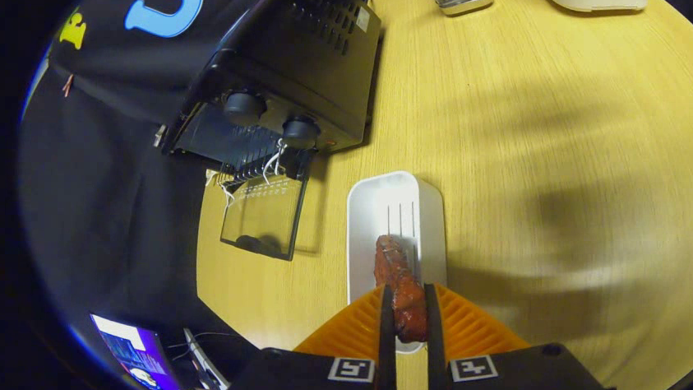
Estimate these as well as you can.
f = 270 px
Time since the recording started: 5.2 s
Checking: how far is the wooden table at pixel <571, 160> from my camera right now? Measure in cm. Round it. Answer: approx. 15 cm
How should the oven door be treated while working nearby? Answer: Avoid bumping or pressing down on the open glass door, and close it gently by its edge or handle.
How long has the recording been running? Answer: 5.2 seconds
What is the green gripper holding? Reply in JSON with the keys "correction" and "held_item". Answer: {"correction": "The gripper's fingers are orange and black, not green.", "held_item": "a reddish-brown, elongated item"}
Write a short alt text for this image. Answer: A robot gripper works over a wooden table beside a small oven with its door open.
